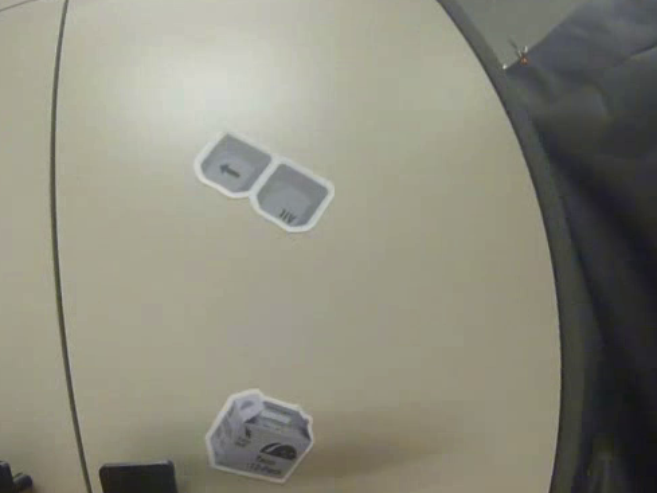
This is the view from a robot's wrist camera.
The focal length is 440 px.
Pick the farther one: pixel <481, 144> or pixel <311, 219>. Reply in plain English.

That's pixel <481, 144>.

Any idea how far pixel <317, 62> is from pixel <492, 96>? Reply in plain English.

Around 10.8 centimeters.

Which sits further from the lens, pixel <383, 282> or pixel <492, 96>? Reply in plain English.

It's pixel <492, 96>.

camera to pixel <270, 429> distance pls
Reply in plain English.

17.0 centimeters, roughly.

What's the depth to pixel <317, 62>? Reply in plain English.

Its depth is about 22.2 centimeters.

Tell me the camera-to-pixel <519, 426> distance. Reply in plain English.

20.0 centimeters.

